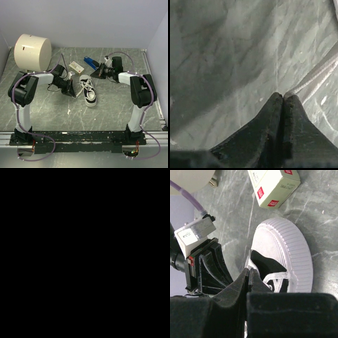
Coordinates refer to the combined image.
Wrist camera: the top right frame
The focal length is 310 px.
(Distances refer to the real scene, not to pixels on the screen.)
**Question:** Work out how far point (327, 82) is from point (331, 128). Reply in plain English.
**Answer:** The distance from point (327, 82) to point (331, 128) is 0.071 m.

**Question:** Tell me the distance from the viewpoint to point (284, 99). Reply in plain English.
**Answer:** From the viewpoint of this photo, point (284, 99) is 0.133 m away.

**Question:** what is distance of point (331, 128) to the camera
Reply in plain English.
**Answer:** The distance between the lens and point (331, 128) is 0.281 m.

**Question:** what is distance of point (218, 68) to the camera
Reply in plain English.
**Answer:** As far as I can tell, point (218, 68) is 0.136 m from the camera.

**Question:** What depth would a depth sensor at the camera report for point (285, 133)? Reply in plain English.
**Answer:** From the viewpoint of this photo, point (285, 133) is 0.096 m away.

**Question:** What is the distance between the camera and point (327, 82)? Reply in plain English.
**Answer:** Along the camera's viewing axis, point (327, 82) is 0.227 m out.

